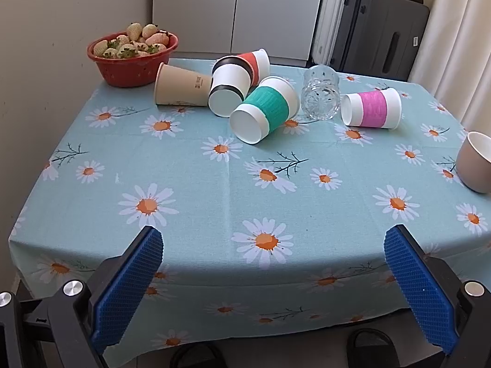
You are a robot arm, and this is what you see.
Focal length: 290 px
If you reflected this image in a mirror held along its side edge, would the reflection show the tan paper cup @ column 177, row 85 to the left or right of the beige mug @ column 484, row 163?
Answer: Right
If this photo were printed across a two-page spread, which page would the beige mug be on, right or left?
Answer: Right
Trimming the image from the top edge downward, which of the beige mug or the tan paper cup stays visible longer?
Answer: The beige mug
